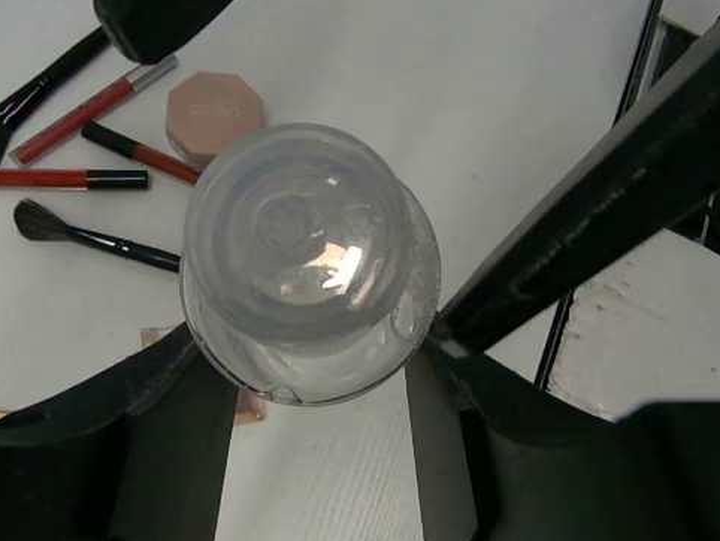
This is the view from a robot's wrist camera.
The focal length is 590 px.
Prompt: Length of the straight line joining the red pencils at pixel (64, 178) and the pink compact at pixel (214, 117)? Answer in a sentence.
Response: Measured point to point, the red pencils at pixel (64, 178) and the pink compact at pixel (214, 117) are 0.105 m apart.

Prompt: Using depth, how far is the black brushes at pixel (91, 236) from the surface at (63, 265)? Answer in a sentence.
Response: The straight-line distance between the black brushes at pixel (91, 236) and the surface at (63, 265) is 0.026 m.

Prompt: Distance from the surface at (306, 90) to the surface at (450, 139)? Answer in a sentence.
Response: The 3D distance between the surface at (450, 139) and the surface at (306, 90) comes to 0.116 m.

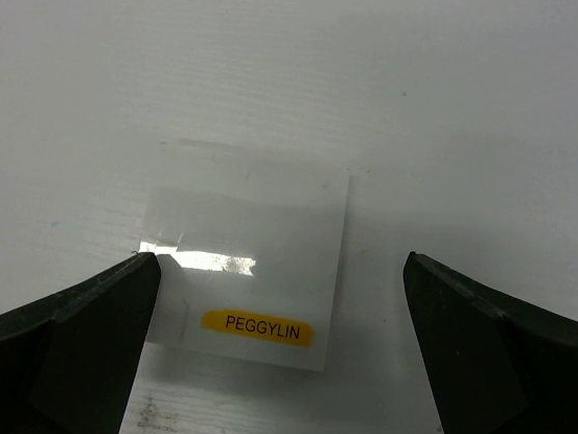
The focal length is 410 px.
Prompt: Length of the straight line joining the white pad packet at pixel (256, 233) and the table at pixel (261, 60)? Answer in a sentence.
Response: Measured point to point, the white pad packet at pixel (256, 233) and the table at pixel (261, 60) are 0.074 m apart.

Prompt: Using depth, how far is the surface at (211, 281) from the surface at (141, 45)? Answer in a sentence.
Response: The straight-line distance between the surface at (211, 281) and the surface at (141, 45) is 0.106 m.

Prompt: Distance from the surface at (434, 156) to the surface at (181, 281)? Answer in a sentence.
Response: The 3D distance between the surface at (181, 281) and the surface at (434, 156) comes to 0.112 m.

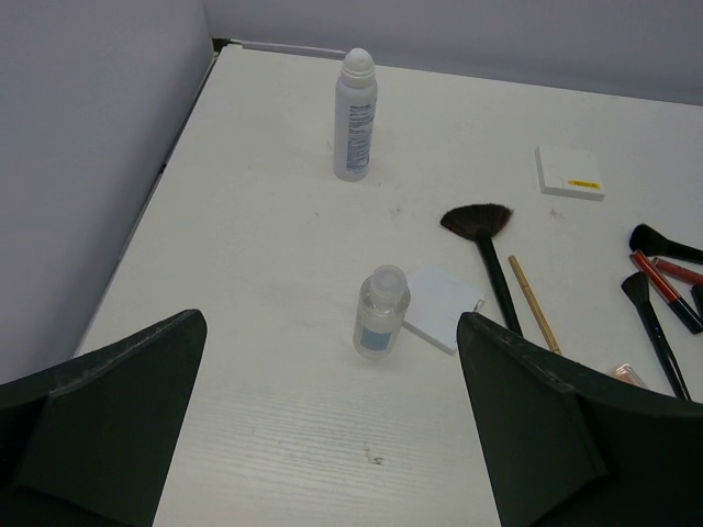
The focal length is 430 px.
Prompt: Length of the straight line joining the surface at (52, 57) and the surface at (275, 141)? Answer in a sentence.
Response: Measured point to point, the surface at (52, 57) and the surface at (275, 141) are 0.249 m apart.

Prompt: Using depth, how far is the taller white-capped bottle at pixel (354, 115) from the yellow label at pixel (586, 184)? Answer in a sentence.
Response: The straight-line distance between the taller white-capped bottle at pixel (354, 115) and the yellow label at pixel (586, 184) is 0.304 m.

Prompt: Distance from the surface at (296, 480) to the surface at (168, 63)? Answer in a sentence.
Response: The 3D distance between the surface at (168, 63) and the surface at (296, 480) comes to 0.528 m.

